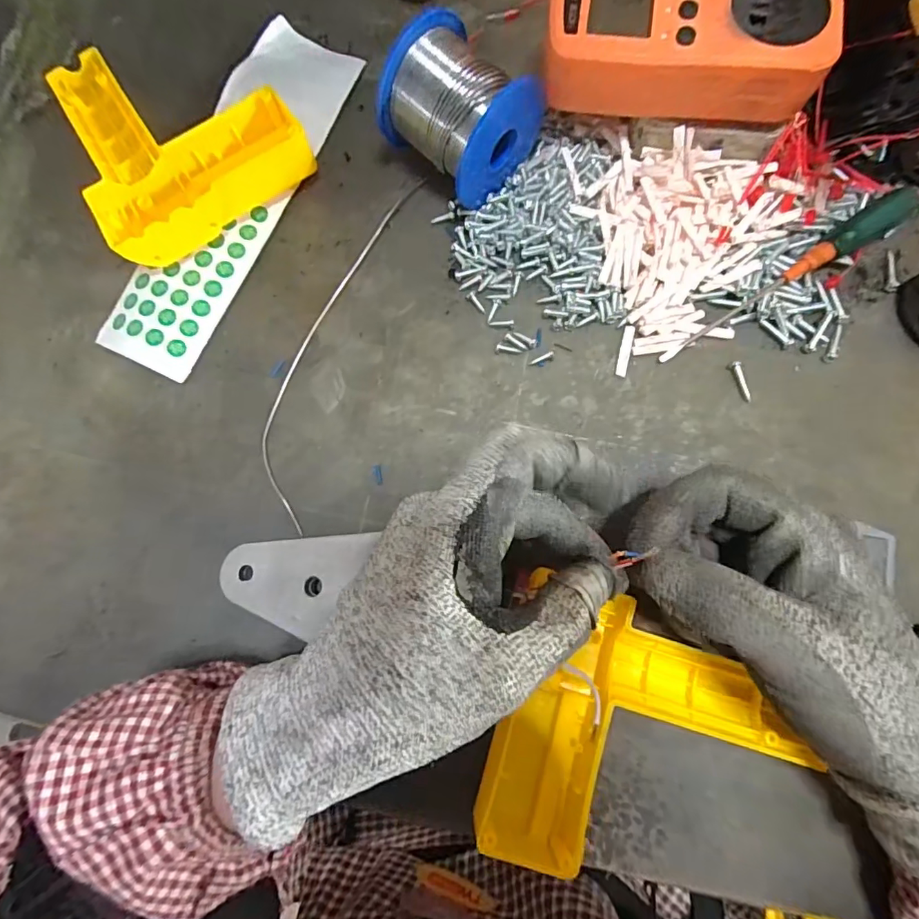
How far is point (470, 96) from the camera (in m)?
0.23
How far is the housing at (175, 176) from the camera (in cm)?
27.6
